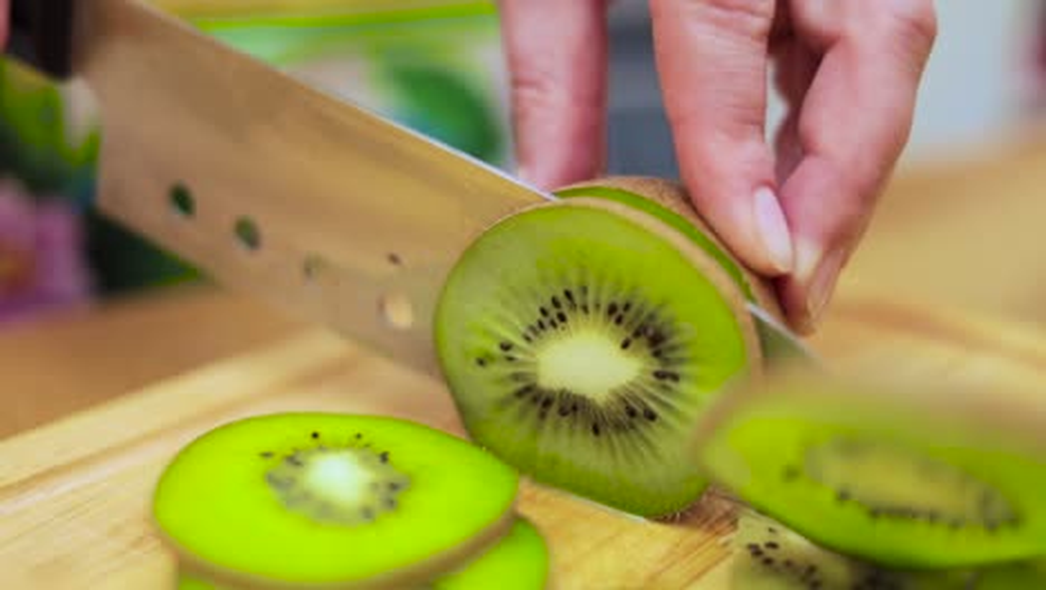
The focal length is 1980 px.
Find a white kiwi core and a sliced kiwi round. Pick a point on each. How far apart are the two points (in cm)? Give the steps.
White kiwi core: at (586, 365), depth: about 29.9 cm
Sliced kiwi round: at (593, 349), depth: about 29.9 cm
Offset across the image: about 0.3 cm
Depth offset = 29.9 - 29.9 = 0.0 cm
Total distance = sqrt(offset across the image^2 + depth offset^2) = sqrt(0.3^2 + 0.0^2) = 0.3 cm
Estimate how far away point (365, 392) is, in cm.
34.9
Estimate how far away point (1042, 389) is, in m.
0.36
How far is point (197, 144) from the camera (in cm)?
33.8
